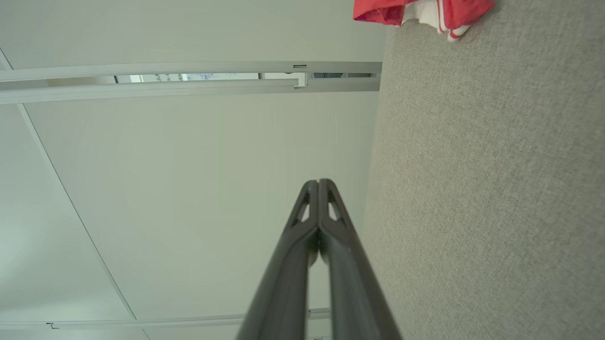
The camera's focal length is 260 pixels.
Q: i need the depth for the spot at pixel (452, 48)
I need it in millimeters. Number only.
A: 201
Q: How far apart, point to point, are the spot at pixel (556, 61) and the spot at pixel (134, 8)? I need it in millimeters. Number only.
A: 759
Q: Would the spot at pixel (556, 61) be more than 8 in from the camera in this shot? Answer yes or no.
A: No.
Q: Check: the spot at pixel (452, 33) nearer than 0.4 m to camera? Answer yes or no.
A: Yes.
